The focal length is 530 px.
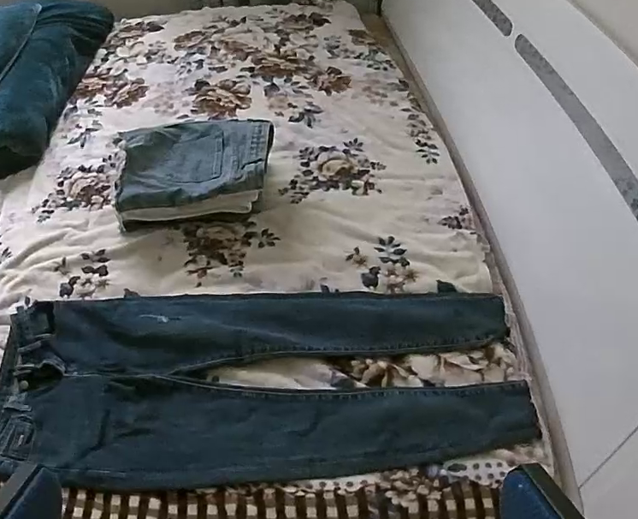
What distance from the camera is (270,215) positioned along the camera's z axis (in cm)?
103.3

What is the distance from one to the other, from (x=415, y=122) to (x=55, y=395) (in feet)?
3.242

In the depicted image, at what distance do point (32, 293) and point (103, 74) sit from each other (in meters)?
0.803

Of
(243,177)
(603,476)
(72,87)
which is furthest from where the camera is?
(72,87)

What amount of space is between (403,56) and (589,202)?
96.3 cm

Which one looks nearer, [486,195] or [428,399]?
[428,399]

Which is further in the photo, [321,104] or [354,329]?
[321,104]

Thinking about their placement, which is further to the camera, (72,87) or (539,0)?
(72,87)

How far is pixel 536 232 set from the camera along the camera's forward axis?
0.883 meters

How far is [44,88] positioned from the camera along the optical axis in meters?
1.219

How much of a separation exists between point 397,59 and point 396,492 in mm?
1237

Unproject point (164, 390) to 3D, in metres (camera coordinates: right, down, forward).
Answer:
(-0.236, 0.198, 0.761)

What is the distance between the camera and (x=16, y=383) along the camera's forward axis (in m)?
0.756

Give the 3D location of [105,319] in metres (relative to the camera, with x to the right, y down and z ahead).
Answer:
(-0.362, 0.097, 0.834)

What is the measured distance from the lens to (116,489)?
2.135ft

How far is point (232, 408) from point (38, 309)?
0.411 meters

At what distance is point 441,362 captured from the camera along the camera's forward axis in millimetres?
820

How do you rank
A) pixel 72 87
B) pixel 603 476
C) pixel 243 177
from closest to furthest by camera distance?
pixel 603 476, pixel 243 177, pixel 72 87

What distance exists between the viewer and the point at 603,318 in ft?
2.292

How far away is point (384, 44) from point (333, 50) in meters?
0.191

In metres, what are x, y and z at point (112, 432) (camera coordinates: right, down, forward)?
(-0.307, 0.253, 0.706)

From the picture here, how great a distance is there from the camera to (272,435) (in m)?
0.723

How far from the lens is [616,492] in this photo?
607 mm
